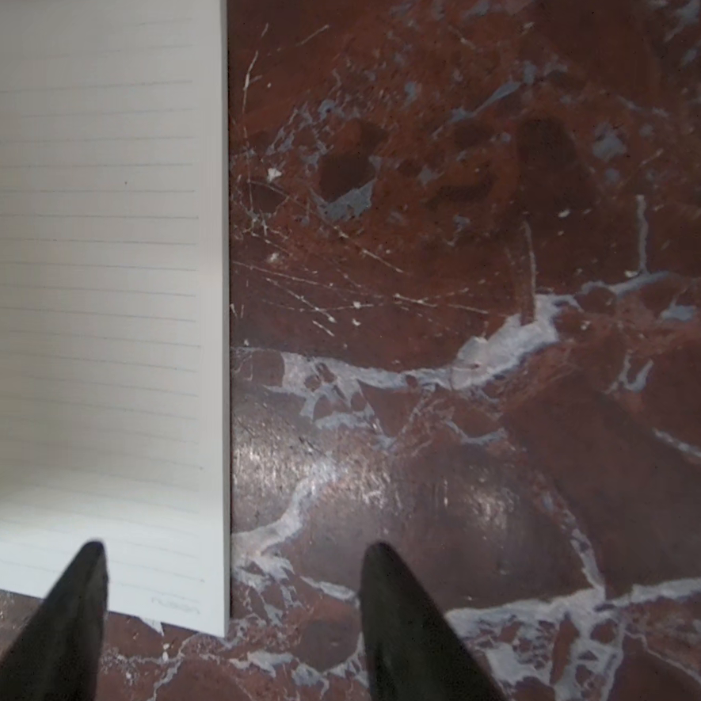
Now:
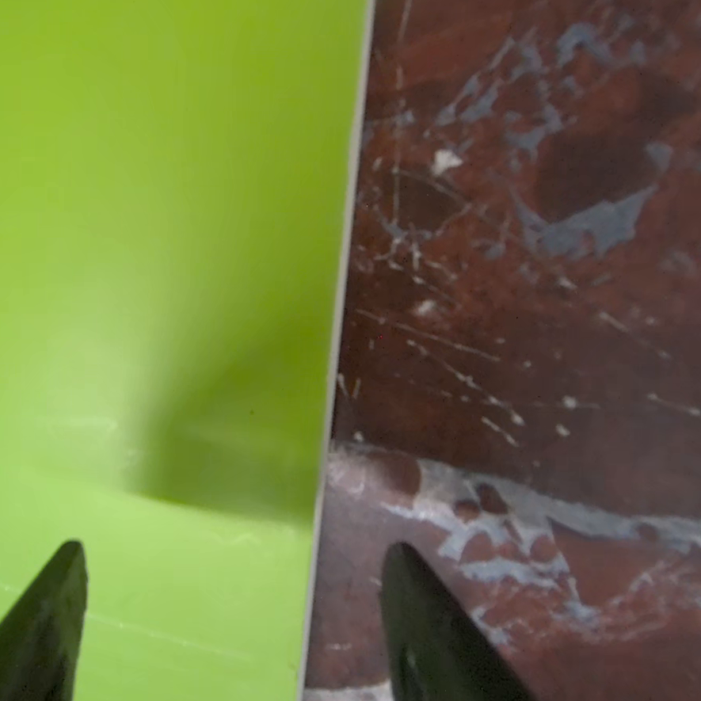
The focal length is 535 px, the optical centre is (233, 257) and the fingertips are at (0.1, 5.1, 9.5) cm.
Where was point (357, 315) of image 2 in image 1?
[238, 266]
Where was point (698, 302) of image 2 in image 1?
[409, 238]
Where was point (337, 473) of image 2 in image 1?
[237, 369]
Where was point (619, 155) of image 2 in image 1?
[356, 164]
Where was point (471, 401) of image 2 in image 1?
[305, 311]
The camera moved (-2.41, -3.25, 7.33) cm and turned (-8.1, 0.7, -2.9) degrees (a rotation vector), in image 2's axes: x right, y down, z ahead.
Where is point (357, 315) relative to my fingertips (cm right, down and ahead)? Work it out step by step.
In image 1: (238, 266)
Lens distortion: small
Without the rotation = (238, 266) rotated by (8.1, -0.7, 2.9) degrees = (233, 190)
Parallax in y = 190 - 315 = -125 px
Pixels from centre = 190 - 257 = -67 px
Depth = (focal length * move down - pixels from centre * move ahead) / parallax = (535 * (-3.25) - (-67) * 7.33) / (-125) = (-1738.75 - (-491.11)) / (-125) = -1247.64 / (-125) = 10.0 cm
Right of the camera = (x - centre x) * depth / focal length = (357 - 233) * 10.0 / 535 = 2.3 cm
Down from the camera = (y - centre y) * depth / focal length = (315 - 257) * 10.0 / 535 = 1.1 cm
From the fingertips = (right, down, depth) - fingertips = (2.3, 1.1, 10.0) - (0.1, 5.1, 9.5) = (2.2, -4.0, 0.5) cm
Between the fingers? no
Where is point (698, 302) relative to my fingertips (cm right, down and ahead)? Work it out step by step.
In image 1: (409, 238)
Lens distortion: small
Without the rotation = (409, 238) rotated by (8.1, -0.7, 2.9) degrees = (407, 171)
Parallax in x = 407 - 698 = -291 px
Pixels from centre = 407 - 233 = 174 px
Depth = (focal length * move right - pixels from centre * move ahead) / parallax = (535 * (-2.41) - 174 * 7.33) / (-291) = (-1289.35 - 1275.42) / (-291) = -2564.77 / (-291) = 8.8 cm
Right of the camera = (x - centre x) * depth / focal length = (698 - 233) * 8.8 / 535 = 7.6 cm
Down from the camera = (y - centre y) * depth / focal length = (302 - 257) * 8.8 / 535 = 0.7 cm
From the fingertips = (right, down, depth) - fingertips = (7.6, 0.7, 8.8) - (0.1, 5.1, 9.5) = (7.5, -4.4, -0.7) cm
Between the fingers? no
